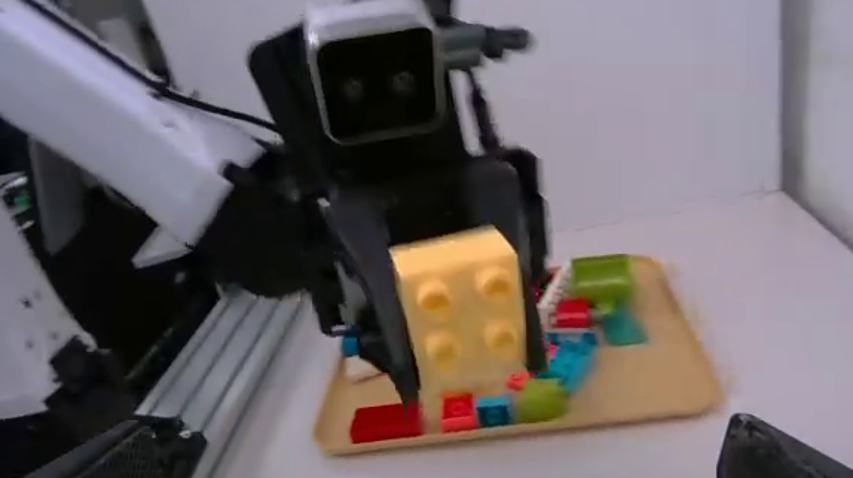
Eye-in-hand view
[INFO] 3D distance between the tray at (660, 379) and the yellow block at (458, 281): 0.45 m
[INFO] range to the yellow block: 0.15 m
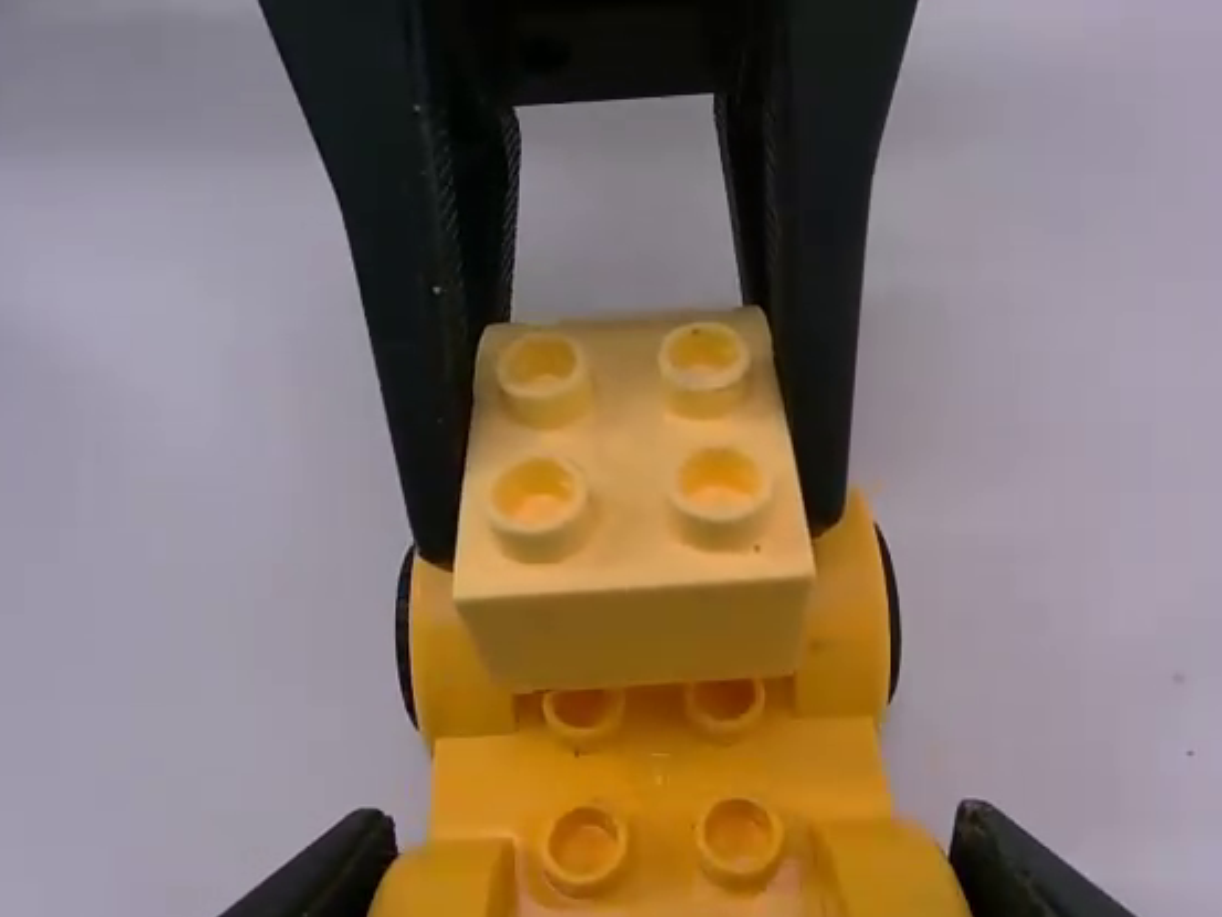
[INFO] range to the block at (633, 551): 0.08 m
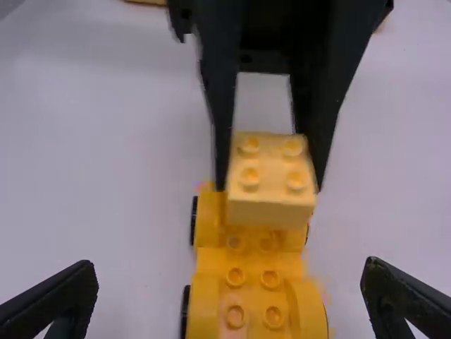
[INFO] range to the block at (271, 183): 0.11 m
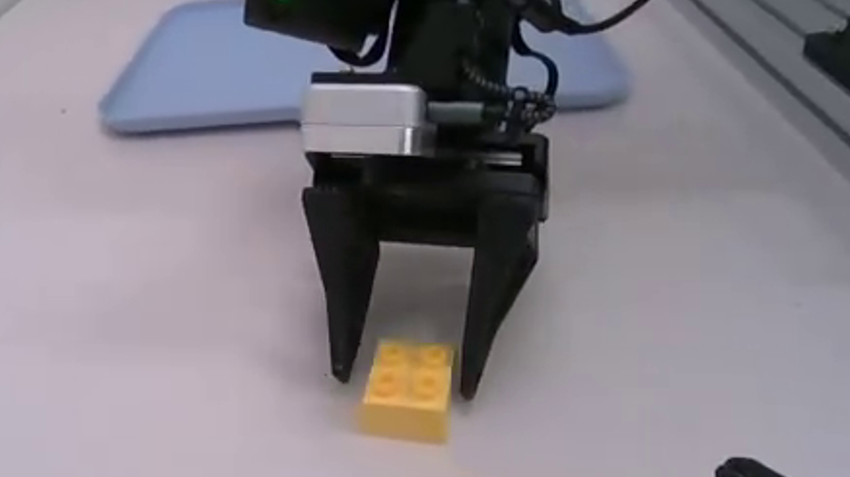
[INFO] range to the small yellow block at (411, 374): 0.30 m
